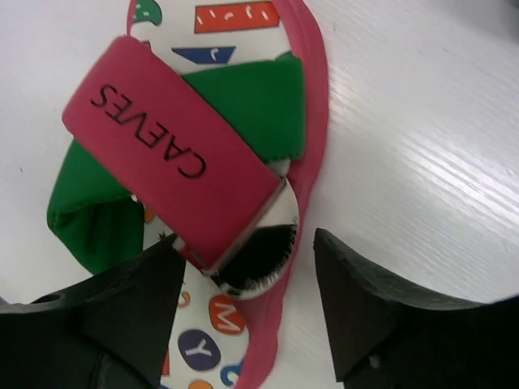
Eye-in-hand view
If a spotlight crossed the photo starting at the left edge, would it light the flip-flop after or before lighting the centre?

before

Which border of the image, right or left, is nearer to the flip-flop?

left

